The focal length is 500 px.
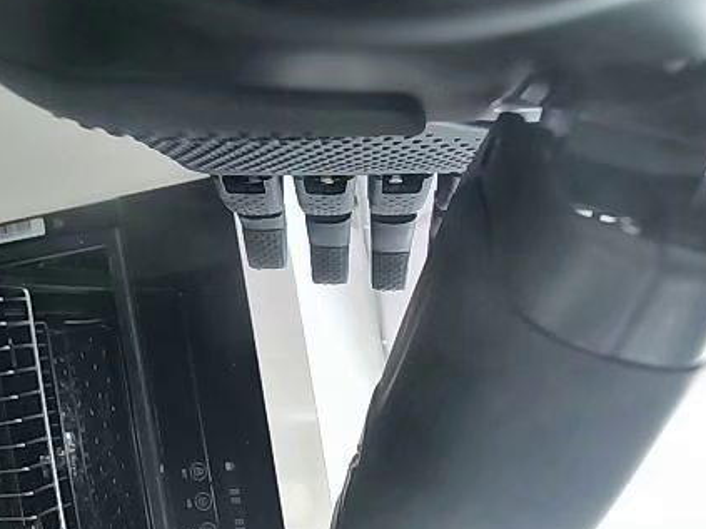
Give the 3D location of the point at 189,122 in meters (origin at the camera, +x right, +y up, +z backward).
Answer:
(-0.020, 0.017, -0.063)

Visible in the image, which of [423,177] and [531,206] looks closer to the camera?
[531,206]

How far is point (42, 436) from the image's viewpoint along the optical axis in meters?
0.431

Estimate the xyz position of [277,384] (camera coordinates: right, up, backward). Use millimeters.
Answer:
(-55, -88, -370)

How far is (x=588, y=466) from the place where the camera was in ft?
0.206

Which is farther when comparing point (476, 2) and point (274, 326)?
point (274, 326)

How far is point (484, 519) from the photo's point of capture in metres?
0.069

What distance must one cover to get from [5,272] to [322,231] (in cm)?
38.6

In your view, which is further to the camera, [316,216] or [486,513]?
[316,216]

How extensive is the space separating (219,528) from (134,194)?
0.276 meters

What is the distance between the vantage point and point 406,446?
0.072 metres

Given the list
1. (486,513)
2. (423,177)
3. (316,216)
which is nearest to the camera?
(486,513)

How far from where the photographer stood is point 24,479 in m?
0.433

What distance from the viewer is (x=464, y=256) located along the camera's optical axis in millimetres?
63

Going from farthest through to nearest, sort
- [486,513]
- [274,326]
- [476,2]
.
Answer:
1. [274,326]
2. [486,513]
3. [476,2]

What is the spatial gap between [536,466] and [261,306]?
0.321 m

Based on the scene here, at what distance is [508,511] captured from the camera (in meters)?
0.068

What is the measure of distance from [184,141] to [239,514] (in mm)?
392

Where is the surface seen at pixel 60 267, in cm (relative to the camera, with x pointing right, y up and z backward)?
(-24.2, -0.3, -42.5)

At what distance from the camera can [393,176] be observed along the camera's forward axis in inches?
4.95

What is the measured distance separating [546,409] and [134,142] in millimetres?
426

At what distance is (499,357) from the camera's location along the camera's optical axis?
0.061 metres
